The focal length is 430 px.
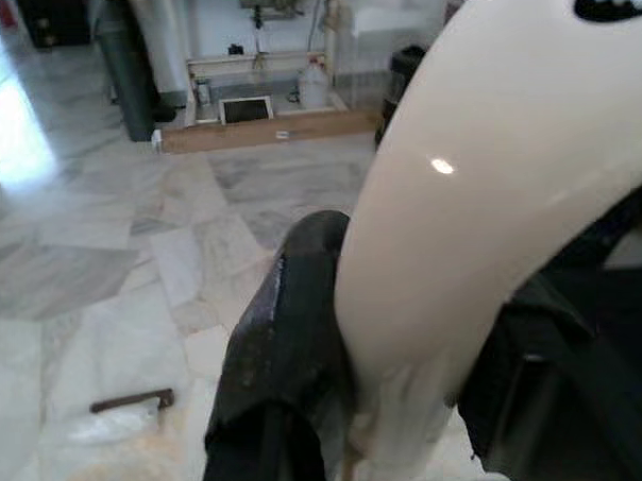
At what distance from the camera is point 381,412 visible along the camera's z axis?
68mm

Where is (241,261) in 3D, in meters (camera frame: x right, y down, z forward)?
(-0.230, 0.061, 1.253)

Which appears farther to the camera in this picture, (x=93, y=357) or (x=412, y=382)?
(x=93, y=357)

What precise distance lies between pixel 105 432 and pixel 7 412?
23.0cm

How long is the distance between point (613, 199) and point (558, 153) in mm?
14

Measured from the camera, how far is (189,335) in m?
1.04

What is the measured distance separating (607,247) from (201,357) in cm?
92.4

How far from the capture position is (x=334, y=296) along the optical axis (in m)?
0.06

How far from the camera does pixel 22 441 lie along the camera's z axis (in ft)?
2.79

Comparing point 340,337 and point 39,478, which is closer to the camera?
point 340,337

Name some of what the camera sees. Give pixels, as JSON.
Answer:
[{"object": "dustpan", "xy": [485, 165]}]

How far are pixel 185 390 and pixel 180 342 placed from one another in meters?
0.14

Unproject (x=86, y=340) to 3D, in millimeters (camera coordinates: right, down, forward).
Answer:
(-559, 238, 1030)

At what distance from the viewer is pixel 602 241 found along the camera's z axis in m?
0.91

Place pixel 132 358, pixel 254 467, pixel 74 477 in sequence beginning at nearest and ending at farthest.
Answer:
pixel 254 467
pixel 74 477
pixel 132 358

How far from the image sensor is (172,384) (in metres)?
0.94

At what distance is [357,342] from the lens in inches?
2.38

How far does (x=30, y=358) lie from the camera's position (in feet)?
3.25
